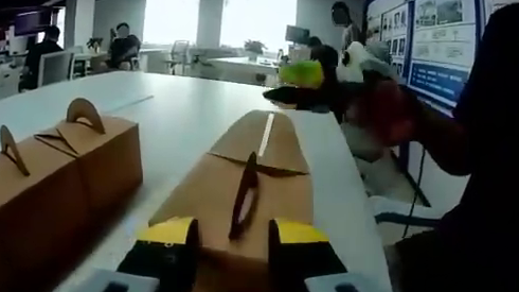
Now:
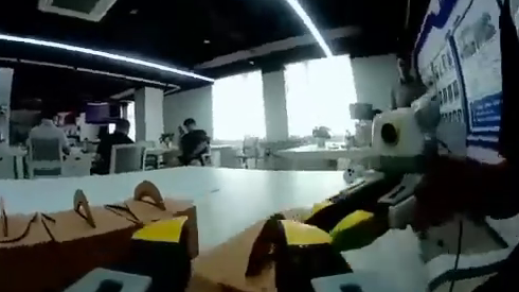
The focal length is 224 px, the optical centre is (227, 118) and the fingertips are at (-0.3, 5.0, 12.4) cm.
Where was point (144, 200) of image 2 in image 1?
[79, 121]
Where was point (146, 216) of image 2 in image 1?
[84, 144]
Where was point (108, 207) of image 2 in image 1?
[39, 137]
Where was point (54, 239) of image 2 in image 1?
out of view
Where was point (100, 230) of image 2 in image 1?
[34, 179]
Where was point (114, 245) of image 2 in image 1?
[55, 193]
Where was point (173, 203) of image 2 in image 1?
[112, 123]
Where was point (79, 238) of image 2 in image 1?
[13, 197]
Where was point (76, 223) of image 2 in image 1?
[6, 172]
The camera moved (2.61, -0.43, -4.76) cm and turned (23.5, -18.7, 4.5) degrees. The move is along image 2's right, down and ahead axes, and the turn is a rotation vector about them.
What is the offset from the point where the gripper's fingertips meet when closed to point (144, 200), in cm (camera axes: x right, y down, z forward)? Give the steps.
In image 1: (79, 121)
Lens distortion: too large to triangulate
Depth ≈ 28.4 cm
Right of the camera ≈ -11.7 cm
Down from the camera ≈ 11.3 cm
Offset = (right, down, depth) − fingertips = (-11.7, 11.3, 28.4) − (-0.3, 5.0, 12.4) = (-11.4, 6.3, 16.0) cm
Would closing now pinch that exact spot? no
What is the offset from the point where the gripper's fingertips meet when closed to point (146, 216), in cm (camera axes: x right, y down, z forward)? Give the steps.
In image 1: (84, 144)
Lens distortion: too large to triangulate
Depth ≈ 23.3 cm
Right of the camera ≈ -9.5 cm
Down from the camera ≈ 11.4 cm
Offset = (right, down, depth) − fingertips = (-9.5, 11.4, 23.3) − (-0.3, 5.0, 12.4) = (-9.2, 6.4, 10.9) cm
Would closing now pinch that exact spot? no
